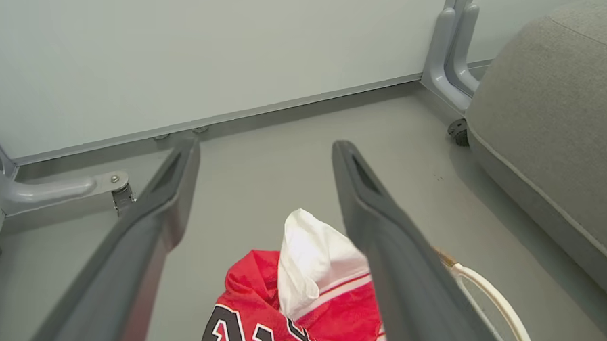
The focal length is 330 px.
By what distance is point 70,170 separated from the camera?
71.4 cm

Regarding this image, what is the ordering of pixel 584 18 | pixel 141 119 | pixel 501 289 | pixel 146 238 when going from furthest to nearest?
1. pixel 141 119
2. pixel 501 289
3. pixel 584 18
4. pixel 146 238

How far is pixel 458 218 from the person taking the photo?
66.8 cm

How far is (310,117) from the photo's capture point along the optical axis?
0.881 m

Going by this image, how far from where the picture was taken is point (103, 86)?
60.1 cm

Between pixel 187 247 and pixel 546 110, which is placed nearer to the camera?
pixel 546 110

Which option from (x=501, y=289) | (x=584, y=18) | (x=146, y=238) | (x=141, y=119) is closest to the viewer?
(x=146, y=238)

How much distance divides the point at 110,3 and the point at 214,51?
204 mm

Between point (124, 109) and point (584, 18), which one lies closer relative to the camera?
point (584, 18)

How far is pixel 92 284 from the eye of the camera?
61mm

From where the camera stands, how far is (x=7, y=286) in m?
0.526

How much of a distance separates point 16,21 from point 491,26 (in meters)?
1.038

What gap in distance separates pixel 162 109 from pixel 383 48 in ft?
1.734

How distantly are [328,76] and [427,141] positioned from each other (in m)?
0.280

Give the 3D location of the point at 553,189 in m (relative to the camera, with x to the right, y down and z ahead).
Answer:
(0.374, 0.027, 0.536)

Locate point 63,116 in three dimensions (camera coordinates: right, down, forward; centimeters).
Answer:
(-49.3, -11.2, 61.0)

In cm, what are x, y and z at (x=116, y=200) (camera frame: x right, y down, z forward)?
(-37.5, 6.2, 62.3)

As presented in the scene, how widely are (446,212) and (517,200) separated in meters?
0.117

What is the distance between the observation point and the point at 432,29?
80.1 cm

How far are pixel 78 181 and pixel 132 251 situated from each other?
2.163 feet

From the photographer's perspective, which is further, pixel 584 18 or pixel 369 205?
pixel 584 18

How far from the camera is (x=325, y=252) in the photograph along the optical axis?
41.6 cm

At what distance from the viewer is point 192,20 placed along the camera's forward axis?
58.3cm
